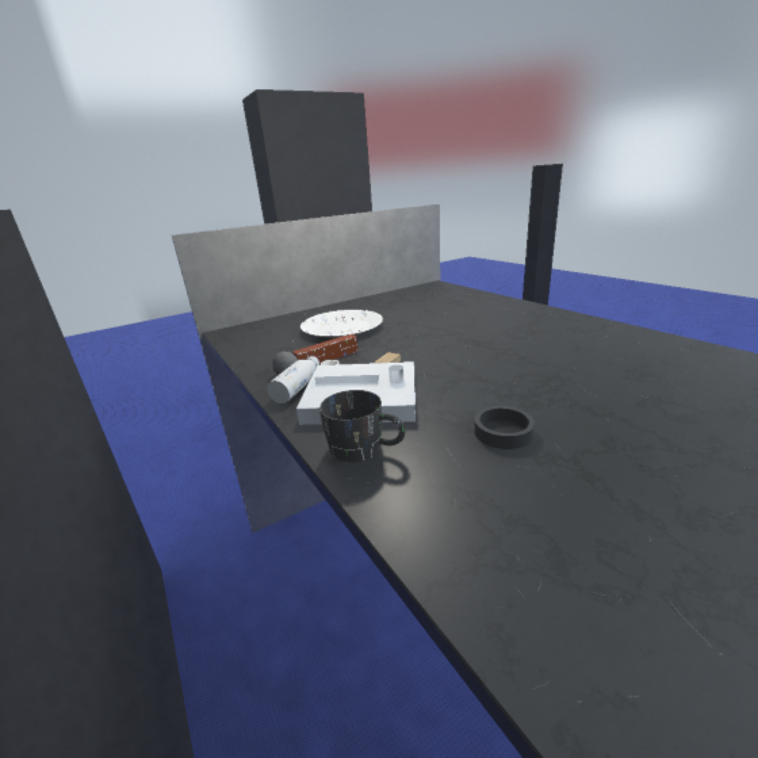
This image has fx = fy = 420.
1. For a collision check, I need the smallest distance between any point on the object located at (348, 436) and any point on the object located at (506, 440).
12.1 centimeters
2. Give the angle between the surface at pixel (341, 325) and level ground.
1 deg
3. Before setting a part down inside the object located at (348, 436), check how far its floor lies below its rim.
7.4 centimeters
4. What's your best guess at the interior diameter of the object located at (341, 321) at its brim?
23.2 centimeters
